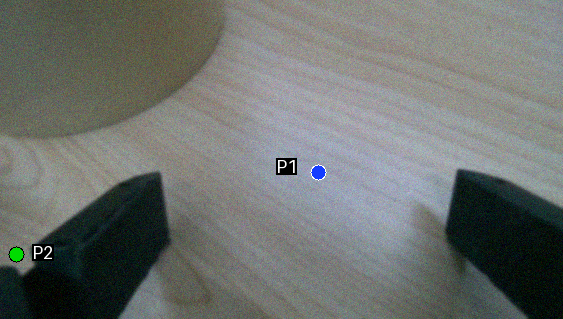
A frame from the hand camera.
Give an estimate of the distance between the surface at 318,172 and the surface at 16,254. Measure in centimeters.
Straight line: 10.3 cm.

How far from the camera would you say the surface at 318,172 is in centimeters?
10.6 cm from the camera.

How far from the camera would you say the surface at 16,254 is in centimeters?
Approximately 9.2 cm.

